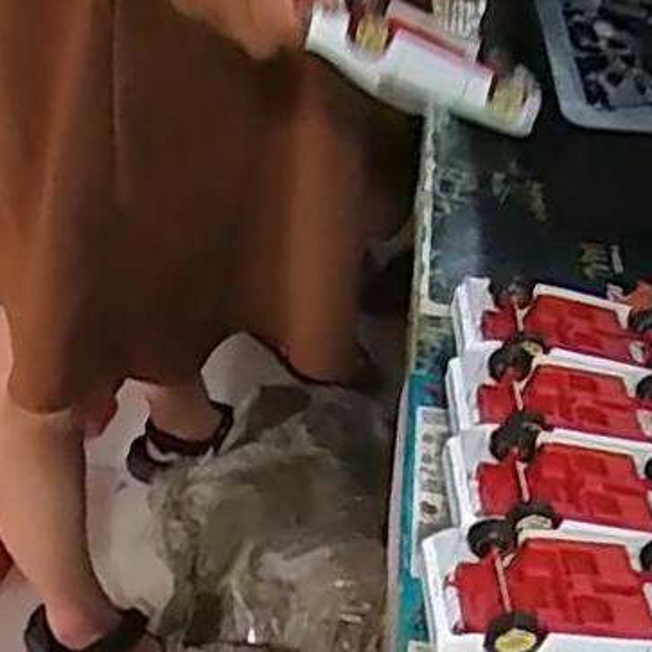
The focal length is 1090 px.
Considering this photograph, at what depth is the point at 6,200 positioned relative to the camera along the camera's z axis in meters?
0.753

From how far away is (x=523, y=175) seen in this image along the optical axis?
0.716m

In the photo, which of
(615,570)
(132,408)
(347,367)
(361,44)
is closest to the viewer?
(615,570)

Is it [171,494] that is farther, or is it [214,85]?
[171,494]

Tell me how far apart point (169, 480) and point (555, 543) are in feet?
2.900

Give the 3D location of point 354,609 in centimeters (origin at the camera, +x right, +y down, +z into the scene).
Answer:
(2.9, 28.7, 108.6)

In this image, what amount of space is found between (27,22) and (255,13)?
186 millimetres

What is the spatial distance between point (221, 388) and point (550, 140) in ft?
2.717

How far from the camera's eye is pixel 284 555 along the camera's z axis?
114.5 cm

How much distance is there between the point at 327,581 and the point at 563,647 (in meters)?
0.719

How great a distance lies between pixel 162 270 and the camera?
0.918m

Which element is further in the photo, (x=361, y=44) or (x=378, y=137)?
(x=378, y=137)

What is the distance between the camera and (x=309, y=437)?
49.44 inches

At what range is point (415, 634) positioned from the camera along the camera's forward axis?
442mm

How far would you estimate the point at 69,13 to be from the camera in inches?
24.29

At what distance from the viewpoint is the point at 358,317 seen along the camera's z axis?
5.438 feet

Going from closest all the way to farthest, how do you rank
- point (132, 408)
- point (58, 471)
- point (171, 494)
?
point (58, 471) → point (171, 494) → point (132, 408)

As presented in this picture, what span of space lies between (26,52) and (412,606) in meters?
0.416

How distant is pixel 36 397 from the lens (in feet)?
2.582

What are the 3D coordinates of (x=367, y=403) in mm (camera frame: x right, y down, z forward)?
(48, 90, 1267)

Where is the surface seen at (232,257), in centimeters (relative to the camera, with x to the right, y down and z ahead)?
(-7.5, -5.4, 87.7)

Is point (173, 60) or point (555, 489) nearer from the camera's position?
point (555, 489)

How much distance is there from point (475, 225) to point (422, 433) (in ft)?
0.592
